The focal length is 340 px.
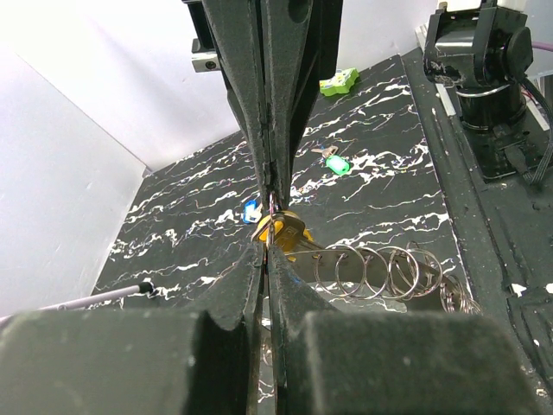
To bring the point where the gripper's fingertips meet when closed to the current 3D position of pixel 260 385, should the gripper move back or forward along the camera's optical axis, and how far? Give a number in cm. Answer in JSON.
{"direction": "forward", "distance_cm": 23.2}

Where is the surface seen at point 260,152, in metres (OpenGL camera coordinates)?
(-0.004, 0.024, -0.143)

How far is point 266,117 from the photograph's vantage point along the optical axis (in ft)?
0.46

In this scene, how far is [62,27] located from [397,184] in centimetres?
70.1

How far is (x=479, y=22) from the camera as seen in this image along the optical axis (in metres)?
0.31

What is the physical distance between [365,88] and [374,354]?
0.64m

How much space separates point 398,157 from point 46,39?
73.3 centimetres

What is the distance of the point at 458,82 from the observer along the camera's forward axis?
0.35 m

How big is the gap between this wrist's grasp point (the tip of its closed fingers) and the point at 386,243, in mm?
287

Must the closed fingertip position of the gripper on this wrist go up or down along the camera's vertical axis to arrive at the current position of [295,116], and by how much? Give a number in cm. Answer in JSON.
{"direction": "up", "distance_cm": 6.4}

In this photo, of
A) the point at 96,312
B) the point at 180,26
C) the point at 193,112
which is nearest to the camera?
the point at 96,312

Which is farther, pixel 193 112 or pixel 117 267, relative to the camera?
pixel 193 112

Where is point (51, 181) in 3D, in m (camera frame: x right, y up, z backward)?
(-0.472, 0.063, -0.723)

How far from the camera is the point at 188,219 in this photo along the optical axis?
2.228ft

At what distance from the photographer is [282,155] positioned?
0.14 metres

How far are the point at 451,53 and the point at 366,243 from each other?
223 mm

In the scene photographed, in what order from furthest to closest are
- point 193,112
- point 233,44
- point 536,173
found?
point 193,112
point 536,173
point 233,44

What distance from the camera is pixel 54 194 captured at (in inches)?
28.39

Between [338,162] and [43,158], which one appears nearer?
[338,162]

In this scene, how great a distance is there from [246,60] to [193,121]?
0.72m

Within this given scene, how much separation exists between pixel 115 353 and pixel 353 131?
0.56 m

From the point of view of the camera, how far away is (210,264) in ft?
1.83

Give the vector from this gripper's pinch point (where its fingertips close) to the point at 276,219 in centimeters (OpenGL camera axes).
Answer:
(0.4, 1.4, 0.0)

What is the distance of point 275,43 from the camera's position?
129mm

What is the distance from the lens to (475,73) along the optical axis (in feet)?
1.08

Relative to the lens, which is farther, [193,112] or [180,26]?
[193,112]

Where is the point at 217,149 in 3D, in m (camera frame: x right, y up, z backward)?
(-0.123, 0.142, -0.791)
